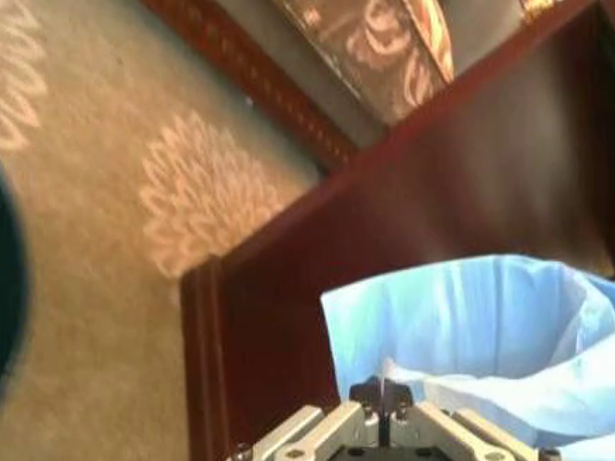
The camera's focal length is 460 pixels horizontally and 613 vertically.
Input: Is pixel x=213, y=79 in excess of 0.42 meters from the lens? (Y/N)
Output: Y
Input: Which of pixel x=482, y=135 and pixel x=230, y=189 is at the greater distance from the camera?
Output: pixel x=230, y=189
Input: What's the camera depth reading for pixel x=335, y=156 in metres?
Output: roughly 1.212 meters
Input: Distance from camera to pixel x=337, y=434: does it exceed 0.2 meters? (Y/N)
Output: N
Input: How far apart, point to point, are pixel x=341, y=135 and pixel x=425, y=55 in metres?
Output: roughly 0.293 meters
